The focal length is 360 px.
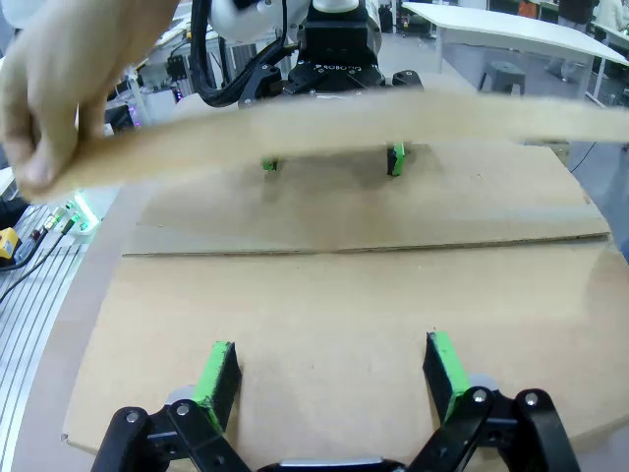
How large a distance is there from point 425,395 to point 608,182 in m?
2.354

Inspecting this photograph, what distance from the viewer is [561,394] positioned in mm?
125

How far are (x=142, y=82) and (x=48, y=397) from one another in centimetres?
224.2

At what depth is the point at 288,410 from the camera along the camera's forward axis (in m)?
0.142

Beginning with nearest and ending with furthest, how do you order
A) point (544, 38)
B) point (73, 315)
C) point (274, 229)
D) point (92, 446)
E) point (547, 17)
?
point (92, 446), point (274, 229), point (73, 315), point (544, 38), point (547, 17)

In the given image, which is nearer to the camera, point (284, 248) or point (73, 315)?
point (284, 248)

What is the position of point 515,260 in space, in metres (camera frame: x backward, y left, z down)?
(-0.188, -0.118, 0.010)

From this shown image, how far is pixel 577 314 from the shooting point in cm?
15.5

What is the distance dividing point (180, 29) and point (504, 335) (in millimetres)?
2225

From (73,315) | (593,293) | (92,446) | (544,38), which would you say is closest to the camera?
(92,446)

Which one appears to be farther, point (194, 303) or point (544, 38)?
point (544, 38)

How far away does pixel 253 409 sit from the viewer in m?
0.143

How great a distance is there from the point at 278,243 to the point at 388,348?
9.4cm

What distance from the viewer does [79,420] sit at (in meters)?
0.135

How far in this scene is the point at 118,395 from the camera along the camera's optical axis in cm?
14.5

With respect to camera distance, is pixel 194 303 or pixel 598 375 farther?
pixel 194 303

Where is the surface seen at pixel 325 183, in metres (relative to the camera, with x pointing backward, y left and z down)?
(-0.265, -0.008, -0.045)

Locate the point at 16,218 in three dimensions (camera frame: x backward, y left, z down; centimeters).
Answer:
(-88.4, 99.4, -8.3)

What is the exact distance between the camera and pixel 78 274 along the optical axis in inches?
14.15

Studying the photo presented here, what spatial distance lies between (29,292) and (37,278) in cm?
3.5

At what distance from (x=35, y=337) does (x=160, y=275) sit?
480 millimetres

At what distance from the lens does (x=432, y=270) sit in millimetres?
190

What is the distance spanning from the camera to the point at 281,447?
0.131 metres
